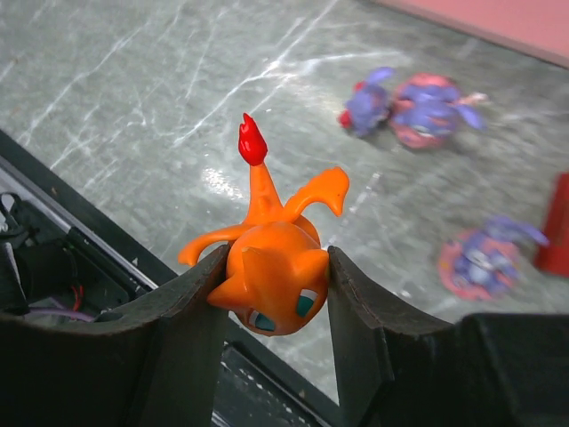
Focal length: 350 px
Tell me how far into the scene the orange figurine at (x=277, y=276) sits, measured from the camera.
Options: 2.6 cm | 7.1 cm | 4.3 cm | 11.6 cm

11.6 cm

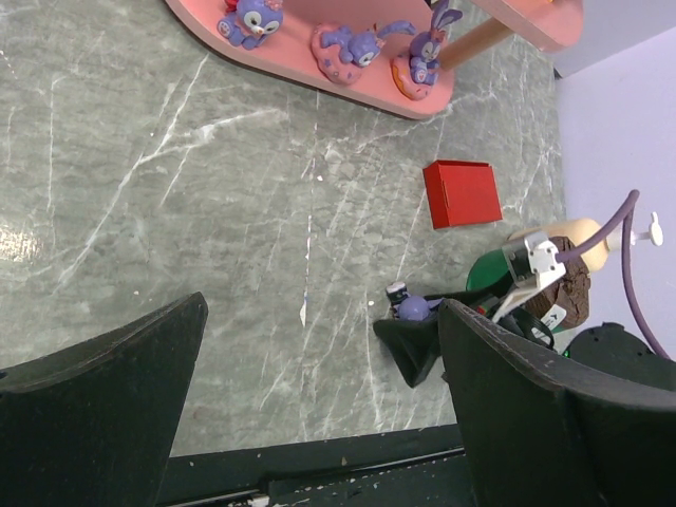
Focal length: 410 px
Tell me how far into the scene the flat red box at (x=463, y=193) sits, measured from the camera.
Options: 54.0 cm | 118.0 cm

54.0 cm

